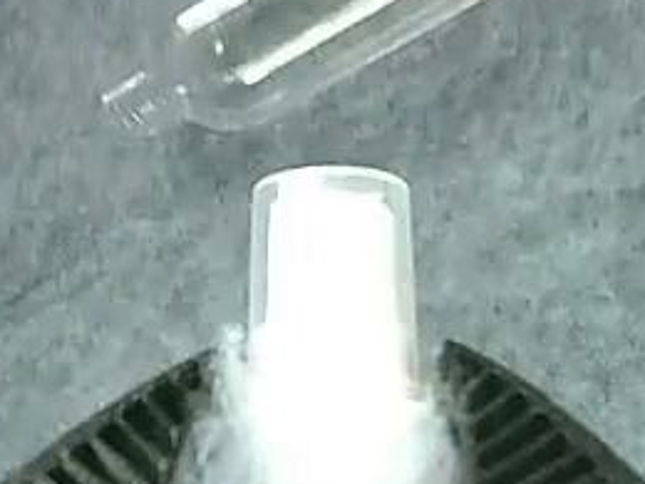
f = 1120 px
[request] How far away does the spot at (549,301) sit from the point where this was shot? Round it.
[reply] The depth is 27cm.
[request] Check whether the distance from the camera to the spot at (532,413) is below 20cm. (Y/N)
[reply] Y.
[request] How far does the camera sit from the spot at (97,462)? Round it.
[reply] Estimated at 11cm.
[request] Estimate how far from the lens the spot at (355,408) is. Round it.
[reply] 12cm or so.
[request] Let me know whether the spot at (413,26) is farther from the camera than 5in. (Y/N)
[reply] Y.
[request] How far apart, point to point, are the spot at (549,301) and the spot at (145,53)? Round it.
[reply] Straight line: 13cm.
